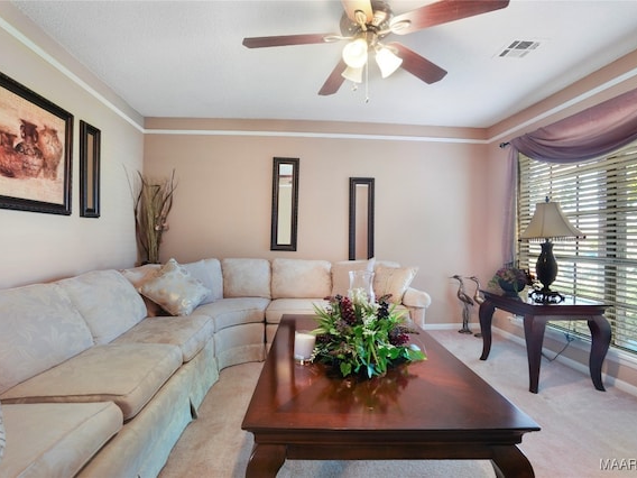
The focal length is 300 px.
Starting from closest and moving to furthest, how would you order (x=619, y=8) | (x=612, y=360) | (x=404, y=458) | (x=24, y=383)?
(x=404, y=458)
(x=24, y=383)
(x=619, y=8)
(x=612, y=360)

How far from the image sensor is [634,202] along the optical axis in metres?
2.37

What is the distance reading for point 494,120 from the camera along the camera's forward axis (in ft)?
12.2

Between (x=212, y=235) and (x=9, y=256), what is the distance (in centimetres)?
199

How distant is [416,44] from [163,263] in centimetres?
350

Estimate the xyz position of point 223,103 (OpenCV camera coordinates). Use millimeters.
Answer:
(-1047, -1487, 3277)

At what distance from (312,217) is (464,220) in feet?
6.55

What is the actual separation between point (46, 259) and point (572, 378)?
4212 mm

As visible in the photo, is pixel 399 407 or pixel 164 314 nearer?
pixel 399 407

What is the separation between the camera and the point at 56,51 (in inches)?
87.7

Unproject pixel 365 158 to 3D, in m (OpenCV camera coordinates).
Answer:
(0.59, -1.03, 3.86)

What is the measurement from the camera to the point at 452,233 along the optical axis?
394cm

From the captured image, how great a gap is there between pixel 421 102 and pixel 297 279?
7.71 feet

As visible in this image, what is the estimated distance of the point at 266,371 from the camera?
143cm

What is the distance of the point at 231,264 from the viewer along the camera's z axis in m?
3.45

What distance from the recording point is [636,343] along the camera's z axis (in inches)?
92.0

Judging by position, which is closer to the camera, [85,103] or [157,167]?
[85,103]

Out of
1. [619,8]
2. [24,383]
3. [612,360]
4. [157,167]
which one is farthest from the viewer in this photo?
[157,167]

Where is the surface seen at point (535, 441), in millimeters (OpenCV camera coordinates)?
(1242, 1161, 1744)

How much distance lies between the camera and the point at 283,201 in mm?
3779

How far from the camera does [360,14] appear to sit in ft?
5.21

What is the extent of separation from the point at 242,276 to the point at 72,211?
5.40 ft

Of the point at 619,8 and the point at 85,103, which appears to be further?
the point at 85,103
